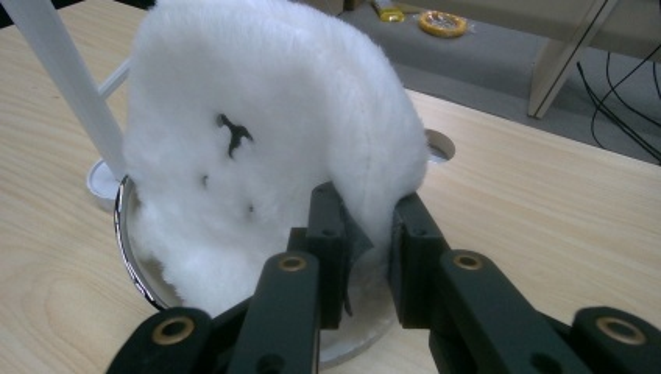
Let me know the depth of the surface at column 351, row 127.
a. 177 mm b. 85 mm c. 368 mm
b
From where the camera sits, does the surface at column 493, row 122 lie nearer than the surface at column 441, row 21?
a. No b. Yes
b
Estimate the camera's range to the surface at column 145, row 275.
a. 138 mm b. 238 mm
a
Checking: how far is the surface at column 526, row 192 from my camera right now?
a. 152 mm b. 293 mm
b
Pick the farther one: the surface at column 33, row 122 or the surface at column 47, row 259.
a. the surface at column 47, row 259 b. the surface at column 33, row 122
b
